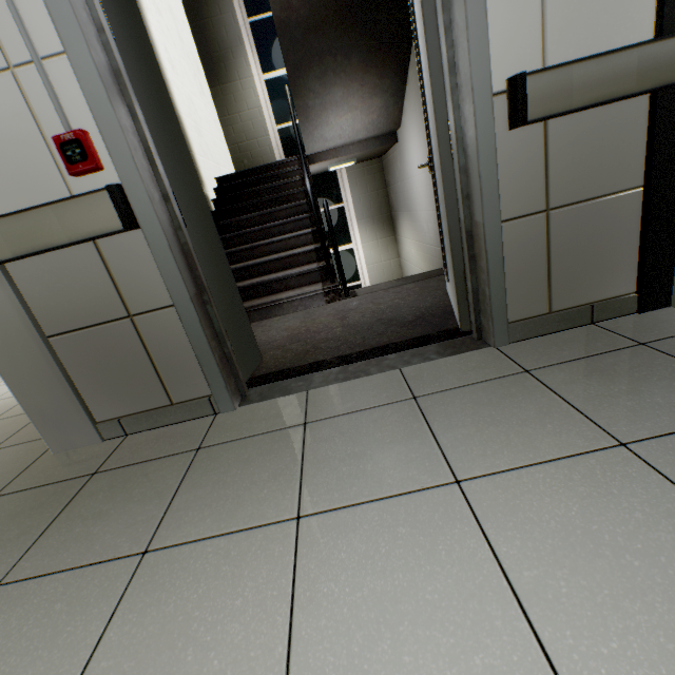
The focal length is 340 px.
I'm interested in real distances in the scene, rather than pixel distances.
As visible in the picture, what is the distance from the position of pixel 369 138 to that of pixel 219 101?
10.8 feet

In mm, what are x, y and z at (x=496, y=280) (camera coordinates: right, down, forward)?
(758, -274, 1611)

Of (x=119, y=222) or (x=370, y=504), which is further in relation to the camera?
(x=119, y=222)

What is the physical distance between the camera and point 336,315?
2922mm

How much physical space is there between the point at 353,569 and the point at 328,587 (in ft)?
0.24

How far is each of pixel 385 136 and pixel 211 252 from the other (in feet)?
15.5

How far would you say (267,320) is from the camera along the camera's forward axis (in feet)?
11.0

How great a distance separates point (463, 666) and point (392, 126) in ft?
19.4

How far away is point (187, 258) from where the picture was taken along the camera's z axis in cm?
164

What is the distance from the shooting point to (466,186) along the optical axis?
159 centimetres

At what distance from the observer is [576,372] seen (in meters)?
1.38

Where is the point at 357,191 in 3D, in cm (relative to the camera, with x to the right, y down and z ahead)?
(42, -311, 719)

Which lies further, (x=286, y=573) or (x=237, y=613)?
(x=286, y=573)

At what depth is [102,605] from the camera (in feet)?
3.05

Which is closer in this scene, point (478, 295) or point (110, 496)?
point (110, 496)

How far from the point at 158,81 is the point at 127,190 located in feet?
2.53

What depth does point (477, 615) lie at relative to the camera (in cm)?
71

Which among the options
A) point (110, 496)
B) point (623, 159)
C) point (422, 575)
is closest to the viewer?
point (422, 575)

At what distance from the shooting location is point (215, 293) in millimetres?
1903

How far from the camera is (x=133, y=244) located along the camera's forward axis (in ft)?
4.93

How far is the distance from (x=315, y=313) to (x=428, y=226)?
2793mm

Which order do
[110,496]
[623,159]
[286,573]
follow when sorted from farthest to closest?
1. [623,159]
2. [110,496]
3. [286,573]

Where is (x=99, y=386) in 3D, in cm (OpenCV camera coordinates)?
(-122, 25, 173)
